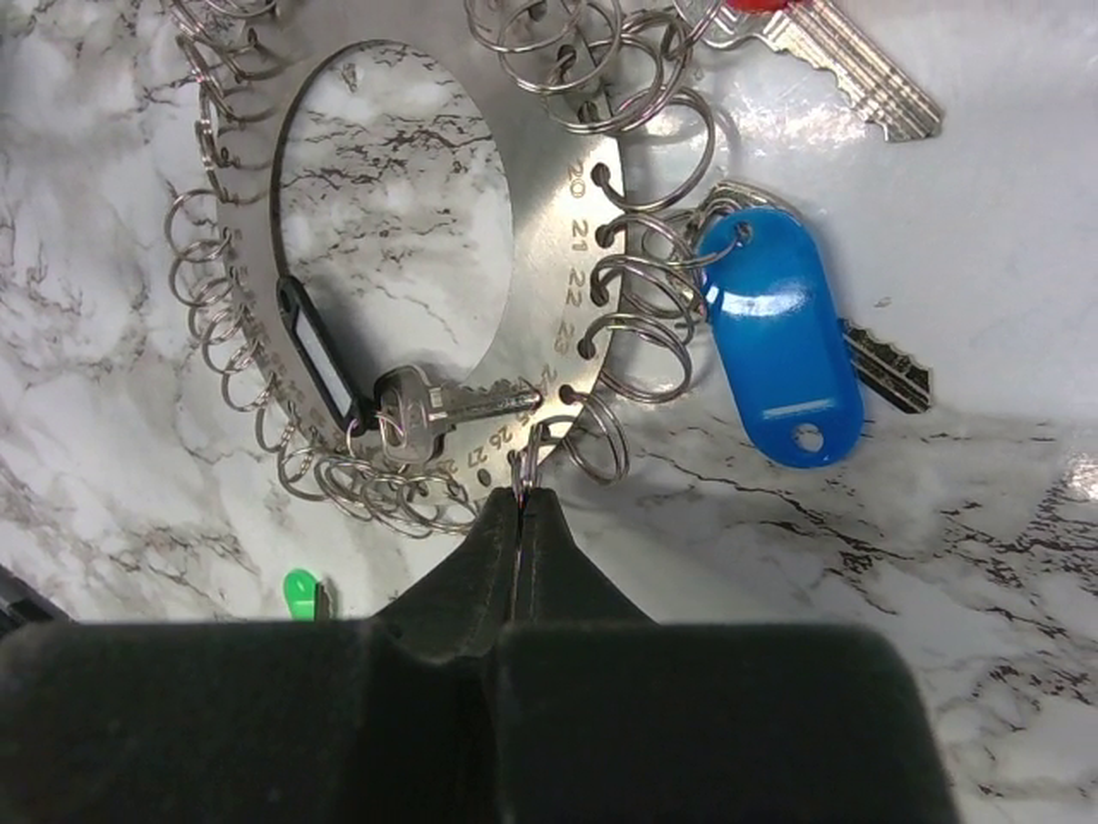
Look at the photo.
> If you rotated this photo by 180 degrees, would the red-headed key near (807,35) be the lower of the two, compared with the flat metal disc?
yes
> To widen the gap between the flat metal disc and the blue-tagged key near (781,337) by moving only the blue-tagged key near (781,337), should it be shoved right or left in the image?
right
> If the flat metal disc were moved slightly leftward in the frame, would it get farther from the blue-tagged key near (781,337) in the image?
yes
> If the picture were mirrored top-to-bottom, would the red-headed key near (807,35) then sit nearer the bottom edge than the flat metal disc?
yes
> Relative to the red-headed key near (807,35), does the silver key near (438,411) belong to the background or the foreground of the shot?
the background
